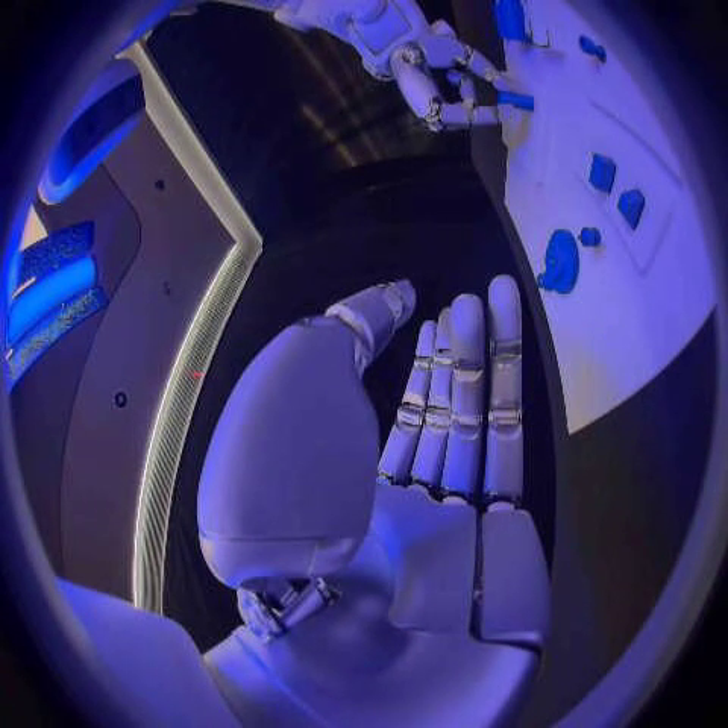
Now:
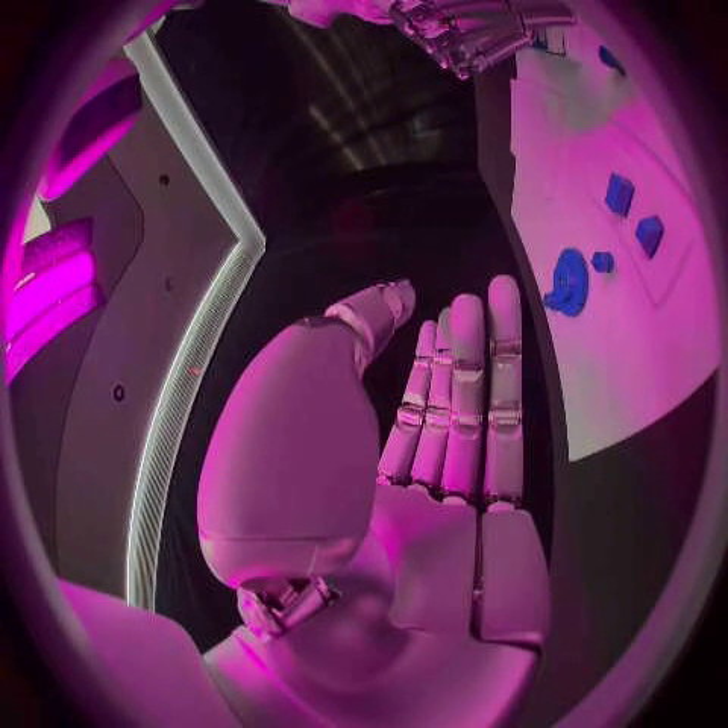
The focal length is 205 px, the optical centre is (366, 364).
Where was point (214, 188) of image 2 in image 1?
[210, 192]
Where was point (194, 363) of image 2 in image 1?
[195, 365]
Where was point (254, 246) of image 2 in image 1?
[251, 247]
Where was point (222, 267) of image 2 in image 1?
[219, 270]
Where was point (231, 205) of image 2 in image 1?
[227, 207]
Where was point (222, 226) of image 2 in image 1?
[219, 229]
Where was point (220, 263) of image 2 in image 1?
[218, 265]
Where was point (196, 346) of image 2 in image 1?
[196, 349]
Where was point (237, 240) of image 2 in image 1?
[234, 241]
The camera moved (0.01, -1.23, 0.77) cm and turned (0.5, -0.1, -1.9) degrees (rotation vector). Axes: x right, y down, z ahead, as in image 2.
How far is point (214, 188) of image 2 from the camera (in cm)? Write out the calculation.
In image 1: (210, 192)
Lens distortion: too large to triangulate
Depth by eye ≈ 111.7 cm
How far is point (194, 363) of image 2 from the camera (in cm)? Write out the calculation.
In image 1: (195, 365)
Lens distortion: too large to triangulate
Depth by eye ≈ 104.7 cm
